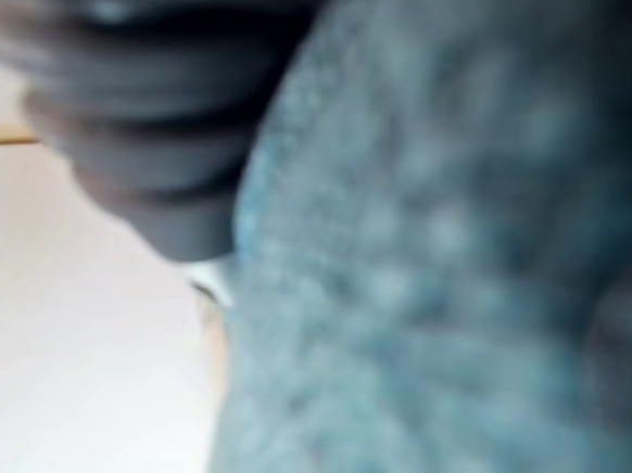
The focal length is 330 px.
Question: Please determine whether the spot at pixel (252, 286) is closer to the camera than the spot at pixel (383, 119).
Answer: nope

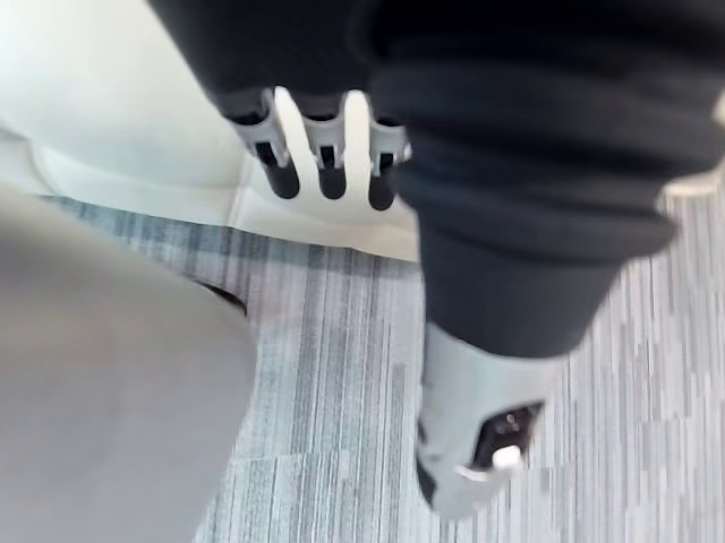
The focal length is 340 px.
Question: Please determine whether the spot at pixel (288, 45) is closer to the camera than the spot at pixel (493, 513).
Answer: yep

